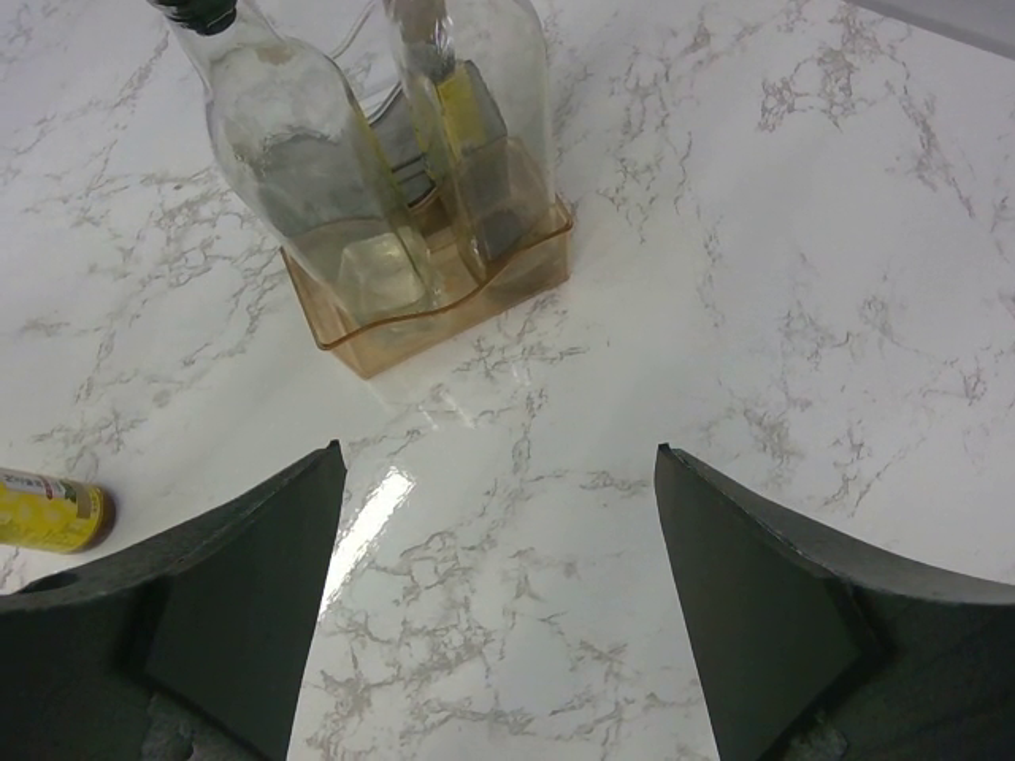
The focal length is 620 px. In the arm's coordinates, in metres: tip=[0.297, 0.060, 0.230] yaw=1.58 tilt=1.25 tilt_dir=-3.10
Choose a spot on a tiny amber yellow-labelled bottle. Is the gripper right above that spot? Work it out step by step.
Tiny amber yellow-labelled bottle: pixel (48, 514)
Spot straight below the gripper: (545, 562)
Offset right in the image: about -0.278 m
Offset up in the image: about 0.027 m
Image right, in the arm's axes = (cos(yaw), sin(yaw)) = (cos(1.58), sin(1.58)) = (-0.009, 1.000)
Image up, in the arm's axes = (-sin(yaw), cos(yaw)) = (-1.000, -0.009)
Move = offset right * image right + offset up * image up = -0.278 * (-0.009, 1.000) + 0.027 * (-1.000, -0.009) = (-0.024, -0.278) m
Target = tip + move = (0.297, 0.060) + (-0.024, -0.278) = (0.273, -0.218) m
Distance to move = sqrt((-0.024)^2 + (-0.278)^2) = 0.279 m
Lined up (within 0.02 m)? 0.279 >= 0.02, so no
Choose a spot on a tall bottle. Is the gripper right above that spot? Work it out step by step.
Tall bottle: pixel (294, 143)
Spot straight below the gripper: (545, 562)
Offset right in the image: about -0.081 m
Offset up in the image: about 0.137 m
Image right, in the arm's axes = (cos(yaw), sin(yaw)) = (cos(1.58), sin(1.58)) = (-0.009, 1.000)
Image up, in the arm's axes = (-sin(yaw), cos(yaw)) = (-1.000, -0.009)
Move = offset right * image right + offset up * image up = -0.081 * (-0.009, 1.000) + 0.137 * (-1.000, -0.009) = (-0.136, -0.082) m
Target = tip + move = (0.297, 0.060) + (-0.136, -0.082) = (0.161, -0.022) m
Distance to move = sqrt((-0.136)^2 + (-0.082)^2) = 0.159 m
Lined up (within 0.02 m)? 0.159 >= 0.02, so no
